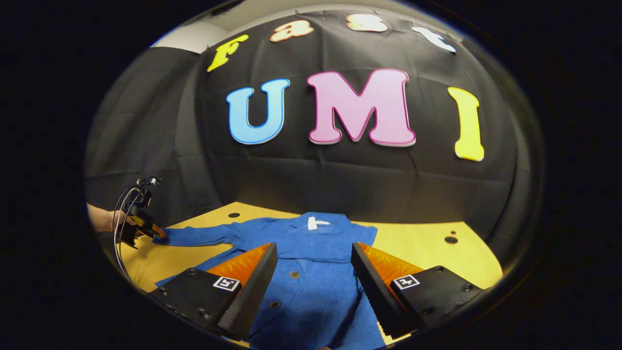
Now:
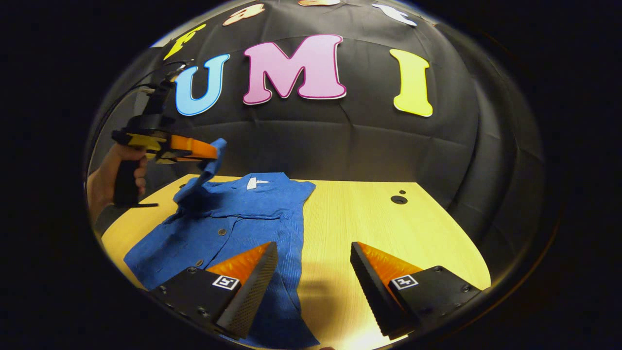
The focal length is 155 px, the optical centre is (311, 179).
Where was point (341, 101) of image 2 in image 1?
[410, 148]
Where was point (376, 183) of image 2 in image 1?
[431, 224]
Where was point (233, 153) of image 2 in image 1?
[292, 191]
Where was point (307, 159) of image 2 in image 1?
[371, 203]
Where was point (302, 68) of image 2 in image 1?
[373, 108]
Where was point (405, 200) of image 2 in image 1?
[456, 240]
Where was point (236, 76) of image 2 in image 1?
[298, 107]
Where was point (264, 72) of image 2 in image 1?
[333, 108]
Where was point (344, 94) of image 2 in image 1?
[413, 141]
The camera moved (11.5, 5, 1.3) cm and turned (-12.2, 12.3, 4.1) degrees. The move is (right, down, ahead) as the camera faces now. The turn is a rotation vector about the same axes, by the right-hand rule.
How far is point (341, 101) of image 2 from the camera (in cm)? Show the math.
In image 1: (410, 148)
Lens distortion: too large to triangulate
Depth: about 42.5 cm
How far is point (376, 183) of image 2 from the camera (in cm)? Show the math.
In image 1: (431, 224)
Lens distortion: too large to triangulate
Depth: about 54.1 cm
